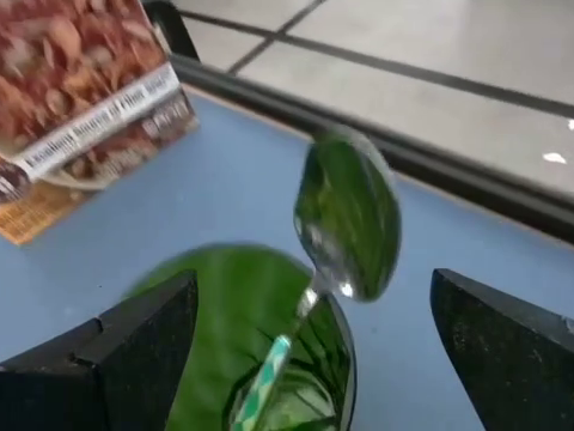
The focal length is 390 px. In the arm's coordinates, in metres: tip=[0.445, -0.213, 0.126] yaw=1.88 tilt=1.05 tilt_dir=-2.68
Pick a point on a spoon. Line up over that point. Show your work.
Spoon: pixel (346, 228)
Where the gripper would land: (357, 394)
Gap right in the picture ≈ 0.013 m, ignoring height (the point only appears left of the landing spot because of the viewpoint)
Gap up in the picture ≈ 0.001 m
Picture right, in the arm's axes = (cos(yaw), sin(yaw)) = (cos(1.88), sin(1.88)) = (-0.304, 0.953)
Picture up, in the arm's axes = (-sin(yaw), cos(yaw)) = (-0.953, -0.304)
Move = gap right × picture right + gap up × picture up = 0.013 × (-0.304, 0.953) + 0.001 × (-0.953, -0.304) = (-0.005, 0.012) m
New position = tip + move = (0.445, -0.213) + (-0.005, 0.012) = (0.440, -0.201) m
Distance to move = √((-0.005)² + 0.012²) = 0.013 m
Lined up before the move (within 0.02 m)? 0.013 < 0.02, so yes
